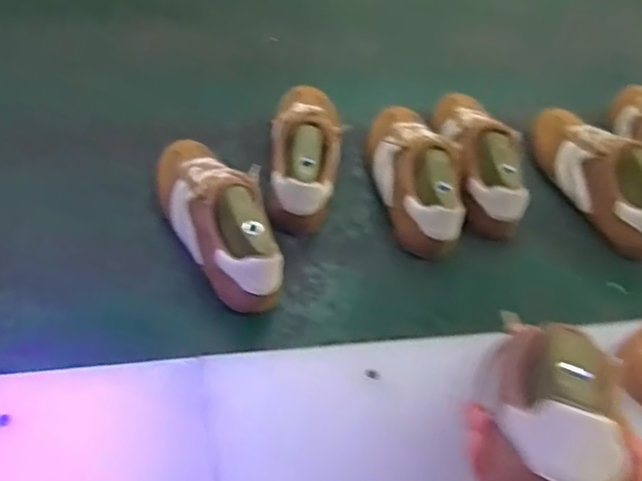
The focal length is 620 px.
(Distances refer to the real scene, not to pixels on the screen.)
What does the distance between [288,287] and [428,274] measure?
0.165 m

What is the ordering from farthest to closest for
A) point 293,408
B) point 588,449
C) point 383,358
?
point 383,358 → point 293,408 → point 588,449

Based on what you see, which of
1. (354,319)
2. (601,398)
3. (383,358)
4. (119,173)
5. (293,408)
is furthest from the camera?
(119,173)

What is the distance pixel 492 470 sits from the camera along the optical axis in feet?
1.257

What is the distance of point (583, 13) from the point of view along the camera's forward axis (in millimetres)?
1315

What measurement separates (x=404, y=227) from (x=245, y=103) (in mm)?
324

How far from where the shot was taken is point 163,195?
0.661 m

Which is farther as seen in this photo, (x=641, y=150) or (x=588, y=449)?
(x=641, y=150)

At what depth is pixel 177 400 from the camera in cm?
46.9

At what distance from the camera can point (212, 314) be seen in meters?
0.604

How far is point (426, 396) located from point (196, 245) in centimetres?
26.0

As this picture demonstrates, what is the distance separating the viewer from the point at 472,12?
1209 millimetres

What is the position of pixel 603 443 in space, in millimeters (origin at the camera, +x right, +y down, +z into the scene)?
(138, 101, 339)

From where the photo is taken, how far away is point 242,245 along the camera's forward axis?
0.570 metres

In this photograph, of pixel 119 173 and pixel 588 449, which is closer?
pixel 588 449

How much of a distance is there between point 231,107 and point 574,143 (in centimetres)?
44.4

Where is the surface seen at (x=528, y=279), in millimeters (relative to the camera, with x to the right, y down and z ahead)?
(246, 46, 802)

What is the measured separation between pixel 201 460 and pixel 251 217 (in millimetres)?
228

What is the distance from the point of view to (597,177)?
2.597ft

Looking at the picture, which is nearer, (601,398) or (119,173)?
(601,398)

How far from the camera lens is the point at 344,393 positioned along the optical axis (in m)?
0.506

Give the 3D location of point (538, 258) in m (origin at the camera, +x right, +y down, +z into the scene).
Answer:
(0.259, 0.021, 0.806)

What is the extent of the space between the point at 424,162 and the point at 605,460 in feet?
1.361
